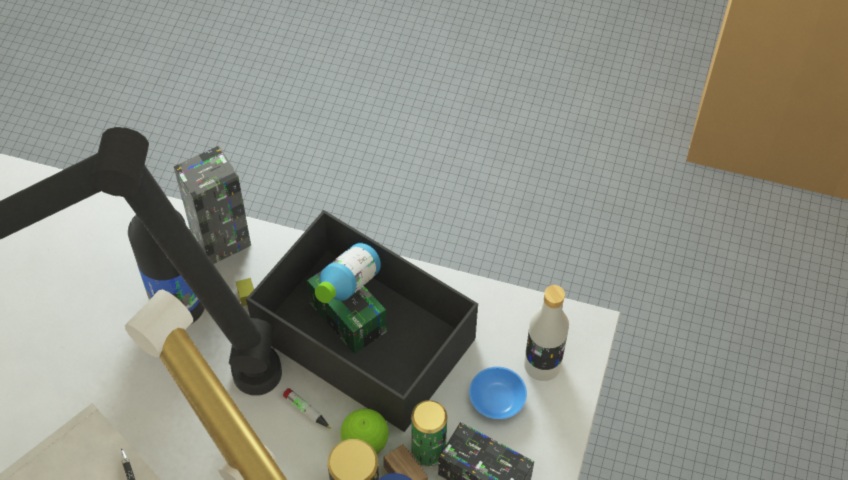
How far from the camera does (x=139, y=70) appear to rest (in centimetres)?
352.0

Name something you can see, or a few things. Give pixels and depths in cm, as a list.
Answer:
- box (351, 316): 223.9 cm
- bowl (498, 392): 225.4 cm

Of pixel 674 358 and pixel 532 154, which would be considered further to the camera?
pixel 532 154

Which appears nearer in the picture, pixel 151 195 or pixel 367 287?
pixel 151 195

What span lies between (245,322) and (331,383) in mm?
217

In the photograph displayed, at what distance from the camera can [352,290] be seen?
7.188ft

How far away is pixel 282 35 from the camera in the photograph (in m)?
3.581

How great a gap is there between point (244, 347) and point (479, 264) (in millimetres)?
1166

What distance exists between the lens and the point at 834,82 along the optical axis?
9.868 ft

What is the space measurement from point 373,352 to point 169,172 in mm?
1239

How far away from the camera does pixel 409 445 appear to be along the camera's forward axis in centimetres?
221.1

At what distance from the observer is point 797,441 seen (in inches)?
118.68

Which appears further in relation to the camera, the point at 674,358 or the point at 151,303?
the point at 674,358

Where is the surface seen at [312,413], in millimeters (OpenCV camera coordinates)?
(-174, 271, 2220)

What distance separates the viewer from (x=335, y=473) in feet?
6.788

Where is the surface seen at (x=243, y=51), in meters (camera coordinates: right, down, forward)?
(-0.450, -0.470, 3.553)

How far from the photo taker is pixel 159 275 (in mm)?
2170

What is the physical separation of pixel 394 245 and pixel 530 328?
1126 mm
